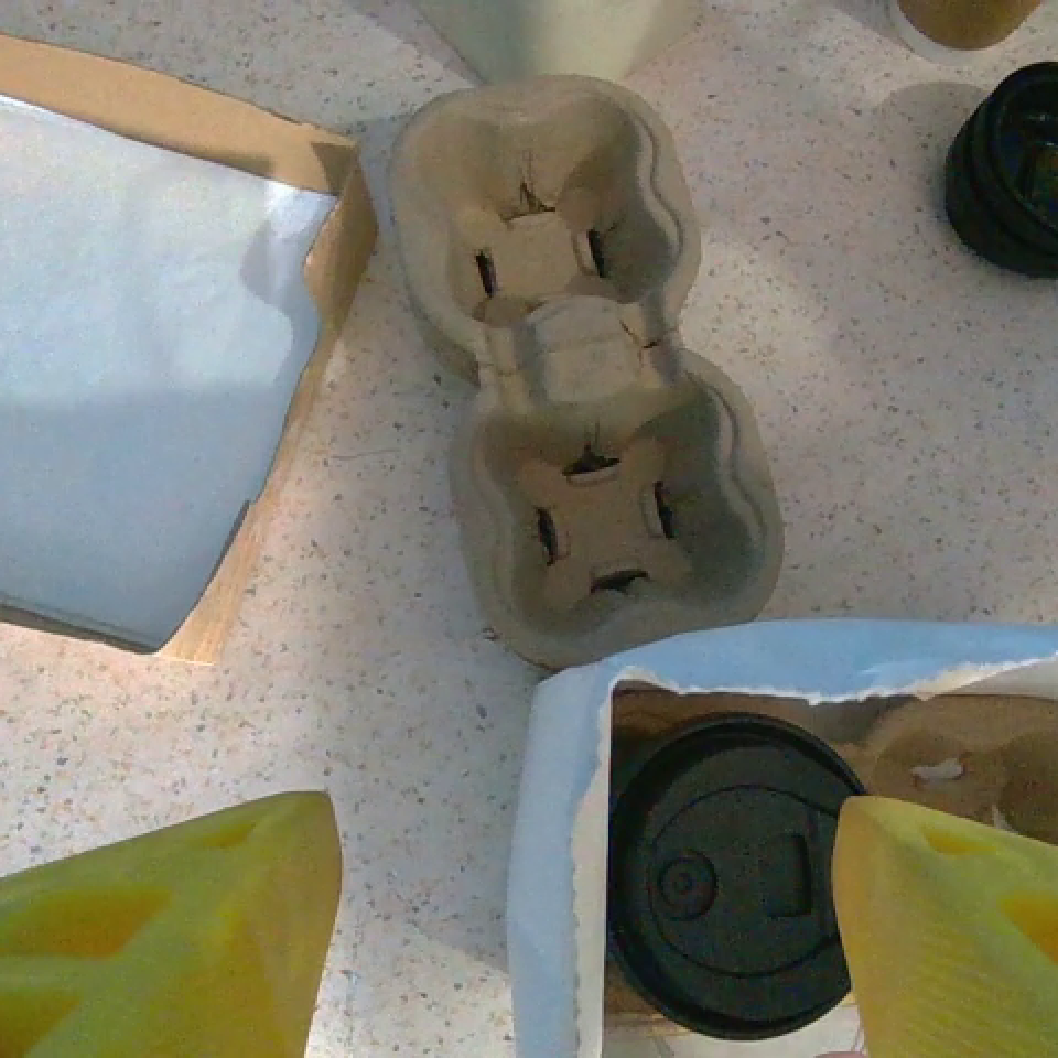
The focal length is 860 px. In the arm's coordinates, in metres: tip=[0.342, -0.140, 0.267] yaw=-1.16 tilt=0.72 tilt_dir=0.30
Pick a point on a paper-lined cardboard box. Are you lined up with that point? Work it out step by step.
Paper-lined cardboard box: pixel (78, 364)
Where the gripper would land if it went straight down: (526, 771)
Gap right in the image ≈ -0.189 m
Gap up in the image ≈ 0.161 m
Image right, in the arm's axes = (cos(yaw), sin(yaw)) = (cos(-1.16), sin(-1.16)) = (0.399, -0.917)
Image up, in the arm's axes = (-sin(yaw), cos(yaw)) = (0.917, 0.399)
Move = gap right · image right + gap up · image up = -0.189 · (0.399, -0.917) + 0.161 · (0.917, 0.399) = (0.072, 0.238) m
Target = tip + move = (0.342, -0.140) + (0.072, 0.238) = (0.414, 0.098) m
Length of the move = √(0.072² + 0.238²) = 0.249 m
Lined up (within 0.02 m)? 0.249 ≥ 0.02, so no
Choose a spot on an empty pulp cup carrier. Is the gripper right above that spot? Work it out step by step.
Empty pulp cup carrier: pixel (585, 375)
Where the gripper would land if it went straight down: (526, 771)
Gap right in the image ≈ 0.016 m
Gap up in the image ≈ 0.132 m
Image right, in the arm's axes = (cos(yaw), sin(yaw)) = (cos(-1.16), sin(-1.16)) = (0.399, -0.917)
Image up, in the arm's axes = (-sin(yaw), cos(yaw)) = (0.917, 0.399)
Move = gap right · image right + gap up · image up = 0.016 · (0.399, -0.917) + 0.132 · (0.917, 0.399) = (0.127, 0.038) m
Target = tip + move = (0.342, -0.140) + (0.127, 0.038) = (0.469, -0.102) m
Length of the move = √(0.127² + 0.038²) = 0.133 m
Lined up (within 0.02 m)? 0.133 ≥ 0.02, so no
